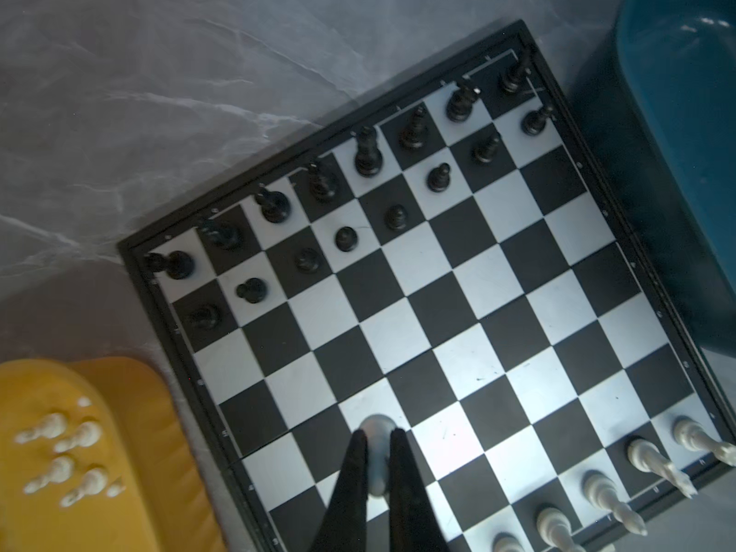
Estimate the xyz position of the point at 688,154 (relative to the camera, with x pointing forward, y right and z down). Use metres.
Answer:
(0.219, 0.238, -0.084)

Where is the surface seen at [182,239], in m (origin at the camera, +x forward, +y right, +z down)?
(0.214, -0.125, -0.023)

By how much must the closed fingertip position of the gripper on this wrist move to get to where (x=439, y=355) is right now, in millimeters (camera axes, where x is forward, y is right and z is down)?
(110, 45, 0)

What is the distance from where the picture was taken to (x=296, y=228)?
21.1 cm

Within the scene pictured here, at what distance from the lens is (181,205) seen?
23.7 cm

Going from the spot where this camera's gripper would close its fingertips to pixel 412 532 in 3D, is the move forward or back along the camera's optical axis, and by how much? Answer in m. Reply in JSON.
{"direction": "back", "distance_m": 0.034}

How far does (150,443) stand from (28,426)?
0.413 feet

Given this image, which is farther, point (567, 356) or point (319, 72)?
point (319, 72)

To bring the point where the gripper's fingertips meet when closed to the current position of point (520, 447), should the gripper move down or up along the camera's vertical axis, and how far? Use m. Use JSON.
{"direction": "down", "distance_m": 0.056}

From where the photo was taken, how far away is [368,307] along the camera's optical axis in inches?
8.17

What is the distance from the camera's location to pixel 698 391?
0.649 feet

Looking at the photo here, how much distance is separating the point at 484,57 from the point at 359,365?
218 millimetres

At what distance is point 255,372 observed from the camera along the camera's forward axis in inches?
8.24

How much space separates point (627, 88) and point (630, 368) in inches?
6.35

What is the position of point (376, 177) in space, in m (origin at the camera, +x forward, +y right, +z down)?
(0.210, 0.006, -0.063)

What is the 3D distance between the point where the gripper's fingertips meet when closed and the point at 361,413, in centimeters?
11.6

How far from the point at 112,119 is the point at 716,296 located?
0.421 m

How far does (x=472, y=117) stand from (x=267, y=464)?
10.17 inches

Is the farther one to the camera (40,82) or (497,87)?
(40,82)

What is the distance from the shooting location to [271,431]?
0.208 meters

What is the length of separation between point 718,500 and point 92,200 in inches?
19.80

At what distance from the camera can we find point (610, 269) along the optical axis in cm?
20.2

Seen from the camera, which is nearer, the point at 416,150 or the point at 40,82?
the point at 416,150

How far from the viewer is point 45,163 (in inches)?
9.56

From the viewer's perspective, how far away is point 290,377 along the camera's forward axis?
20.8 cm
